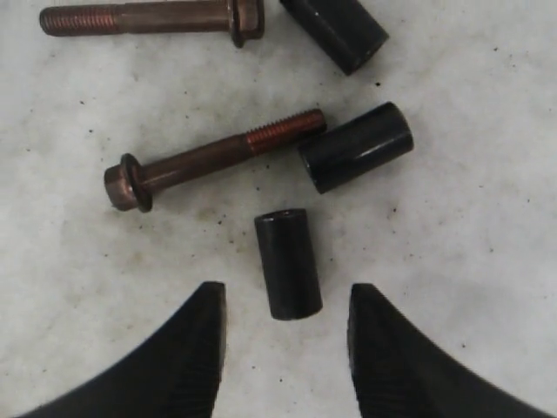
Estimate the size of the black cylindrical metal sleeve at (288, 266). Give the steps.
Real size ≈ 3.3 cm
Opposite edges: (279, 212), (298, 319)
Apparent size = √((298 - 279)² + (319 - 212)²) = 109 px
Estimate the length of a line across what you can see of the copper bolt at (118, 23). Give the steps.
Real size ≈ 7.3 cm
Opposite edges: (40, 23), (264, 23)
Apparent size = 264 - 40 = 224 px
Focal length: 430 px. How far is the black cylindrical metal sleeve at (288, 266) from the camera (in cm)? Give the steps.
Distance from the camera = focal length · real size / apparent size = 430 · 3.3 / 109 = 13.0 cm
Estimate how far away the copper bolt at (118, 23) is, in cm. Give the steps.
Distance from the camera = focal length · real size / apparent size = 430 · 7.3 / 224 = 14.0 cm
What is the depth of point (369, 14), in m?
0.133
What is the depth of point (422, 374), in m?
0.073
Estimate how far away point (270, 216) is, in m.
0.136
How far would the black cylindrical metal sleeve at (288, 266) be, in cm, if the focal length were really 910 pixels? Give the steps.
Distance from the camera = focal length · real size / apparent size = 910 · 3.3 / 109 = 27.6 cm
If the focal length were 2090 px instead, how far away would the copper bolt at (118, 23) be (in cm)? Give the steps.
Distance from the camera = focal length · real size / apparent size = 2090 · 7.3 / 224 = 68.1 cm
